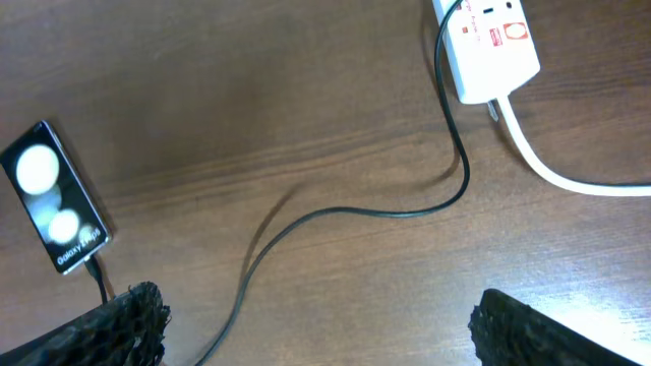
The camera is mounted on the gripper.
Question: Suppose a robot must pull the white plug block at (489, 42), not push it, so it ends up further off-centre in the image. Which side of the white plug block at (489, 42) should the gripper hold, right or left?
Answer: right

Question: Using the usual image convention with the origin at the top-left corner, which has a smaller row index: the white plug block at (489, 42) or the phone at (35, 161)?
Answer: the white plug block

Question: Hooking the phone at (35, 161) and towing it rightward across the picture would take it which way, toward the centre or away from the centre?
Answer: toward the centre

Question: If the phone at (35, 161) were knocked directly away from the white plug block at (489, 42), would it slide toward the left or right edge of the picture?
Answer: left

